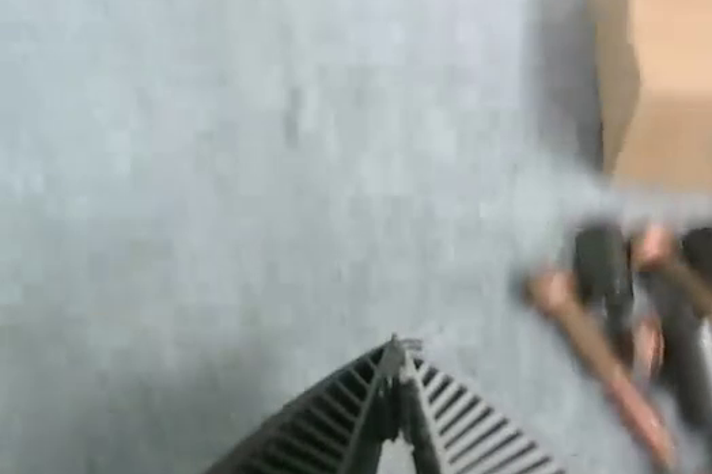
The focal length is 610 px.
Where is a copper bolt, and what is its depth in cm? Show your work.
Pixel: (550, 288)
Edges: (542, 273), (663, 465)
Size in pixels = sqrt((663 - 542)^2 + (465 - 273)^2) = 227 px
Physical size: about 7.2 cm
Distance from the camera = focal length * physical size / size in pixels = 610 * 7.2 / 227 = 19.3 cm
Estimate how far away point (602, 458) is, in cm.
19.1
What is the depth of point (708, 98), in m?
0.213
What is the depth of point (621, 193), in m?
0.243
